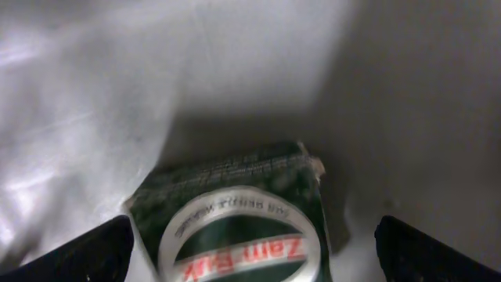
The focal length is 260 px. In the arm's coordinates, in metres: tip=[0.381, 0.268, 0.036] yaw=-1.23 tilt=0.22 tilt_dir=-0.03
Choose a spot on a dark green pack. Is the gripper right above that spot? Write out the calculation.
Dark green pack: at (234, 195)
Spot straight below the gripper: (250, 231)
Error right in the picture ≈ -0.006 m
Error up in the picture ≈ 0.020 m
Picture right, in the arm's axes = (cos(yaw), sin(yaw)) = (cos(-1.23), sin(-1.23)) = (0.334, -0.942)
Picture up, in the arm's axes = (-sin(yaw), cos(yaw)) = (0.942, 0.334)
Move = error right × picture right + error up × picture up = -0.006 × (0.334, -0.942) + 0.020 × (0.942, 0.334) = (0.017, 0.012) m
Goal = tip + move = (0.381, 0.268) + (0.017, 0.012) = (0.398, 0.280) m
Length of the move = √(0.017² + 0.012²) = 0.021 m
Lined up (within 0.02 m)? 0.021 ≥ 0.02, so no
